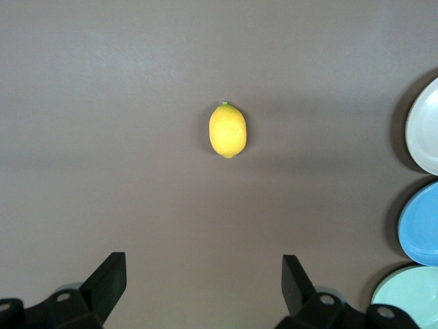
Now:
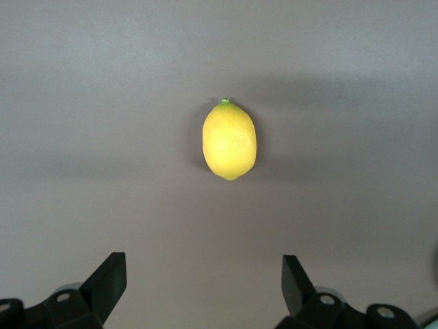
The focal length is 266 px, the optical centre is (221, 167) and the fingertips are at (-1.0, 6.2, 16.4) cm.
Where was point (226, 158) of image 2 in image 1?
[225, 140]
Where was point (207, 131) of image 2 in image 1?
[213, 123]
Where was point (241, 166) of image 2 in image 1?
[235, 147]
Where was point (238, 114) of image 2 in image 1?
[233, 111]
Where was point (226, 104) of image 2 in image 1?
[225, 105]
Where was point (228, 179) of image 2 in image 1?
[227, 157]
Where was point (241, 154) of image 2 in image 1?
[235, 138]
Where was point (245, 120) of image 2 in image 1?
[238, 116]
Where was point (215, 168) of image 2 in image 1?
[218, 148]
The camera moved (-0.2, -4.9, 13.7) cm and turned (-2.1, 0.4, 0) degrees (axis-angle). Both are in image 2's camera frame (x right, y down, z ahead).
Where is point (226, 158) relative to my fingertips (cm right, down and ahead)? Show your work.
Same point in image 1: (225, 140)
Lens distortion: small
Without the rotation = (225, 140) rotated by (2.1, -0.4, 0) degrees = (223, 130)
Parallax in y = 130 - 158 = -28 px
Pixels from centre = 130 - 167 = -37 px
Depth = (focal length * move down - pixels from centre * move ahead) / parallax = (266 * (-4.9) - (-37) * 13.7) / (-28) = (-1303.4 - (-506.9)) / (-28) = -796.5 / (-28) = 28.4 cm
Right of the camera = (x - centre x) * depth / focal length = (226 - 221) * 28.4 / 266 = 0.5 cm
Down from the camera = (y - centre y) * depth / focal length = (158 - 167) * 28.4 / 266 = -1.0 cm
From the fingertips = (right, down, depth) - fingertips = (0.5, -1.0, 28.4) - (-1.0, 6.2, 16.4) = (1.5, -7.2, 12.0) cm
Would the fingertips close on that exact spot? no
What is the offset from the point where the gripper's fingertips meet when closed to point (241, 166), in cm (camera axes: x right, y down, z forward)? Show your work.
Same point in image 1: (235, 147)
Lens distortion: small
Without the rotation = (235, 147) rotated by (2.1, -0.4, 0) degrees = (233, 137)
Parallax in y = 137 - 166 = -29 px
Pixels from centre = 137 - 167 = -30 px
Depth = (focal length * move down - pixels from centre * move ahead) / parallax = (266 * (-4.9) - (-30) * 13.7) / (-29) = (-1303.4 - (-411)) / (-29) = -892.4 / (-29) = 30.8 cm
Right of the camera = (x - centre x) * depth / focal length = (241 - 221) * 30.8 / 266 = 2.3 cm
Down from the camera = (y - centre y) * depth / focal length = (166 - 167) * 30.8 / 266 = -0.1 cm
From the fingertips = (right, down, depth) - fingertips = (2.3, -0.1, 30.8) - (-1.0, 6.2, 16.4) = (3.3, -6.3, 14.4) cm
Would the fingertips close on that exact spot? no
